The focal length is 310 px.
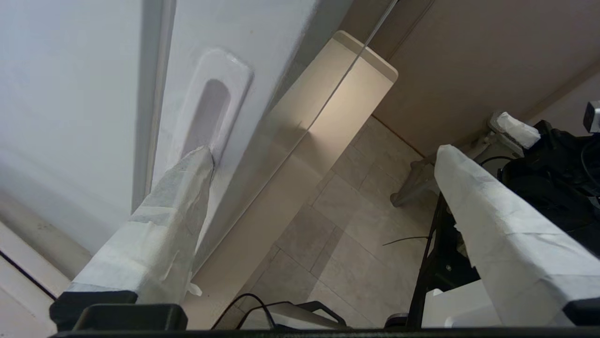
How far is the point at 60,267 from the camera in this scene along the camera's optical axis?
0.300 metres

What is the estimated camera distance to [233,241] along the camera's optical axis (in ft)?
1.307

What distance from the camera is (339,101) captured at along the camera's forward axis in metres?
0.701

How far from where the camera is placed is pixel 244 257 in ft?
1.287

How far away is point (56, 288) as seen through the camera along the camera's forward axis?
0.935 ft

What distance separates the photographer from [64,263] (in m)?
0.306

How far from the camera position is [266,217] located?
17.35 inches

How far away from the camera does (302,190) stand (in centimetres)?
50.3

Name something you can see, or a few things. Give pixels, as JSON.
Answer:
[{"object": "pale tiled floor", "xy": [328, 225]}]

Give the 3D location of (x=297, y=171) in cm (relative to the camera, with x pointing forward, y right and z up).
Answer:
(51.9, -0.2, 0.1)

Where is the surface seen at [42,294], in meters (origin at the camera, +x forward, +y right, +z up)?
(0.271, -0.228, -0.109)
